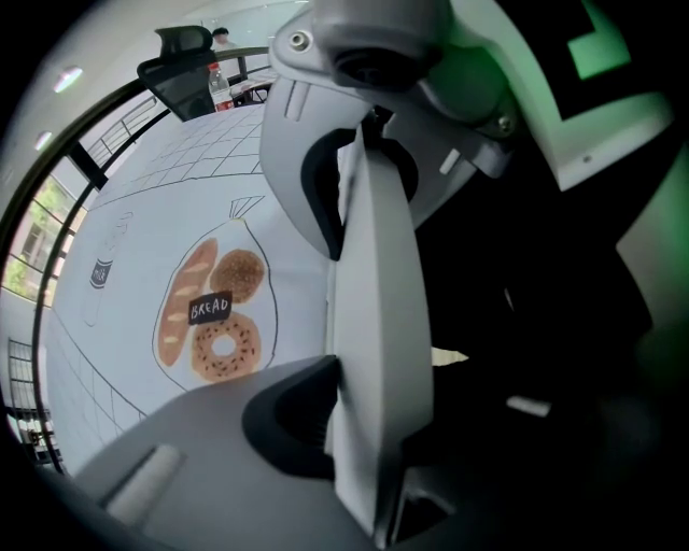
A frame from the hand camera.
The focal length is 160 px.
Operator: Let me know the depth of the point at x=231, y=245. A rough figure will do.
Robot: 5 inches
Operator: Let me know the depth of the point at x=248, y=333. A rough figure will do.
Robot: 4 inches
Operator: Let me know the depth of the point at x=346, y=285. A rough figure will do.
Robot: 4 inches
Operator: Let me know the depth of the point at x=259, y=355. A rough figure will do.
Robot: 4 inches
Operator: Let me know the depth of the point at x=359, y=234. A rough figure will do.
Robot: 3 inches
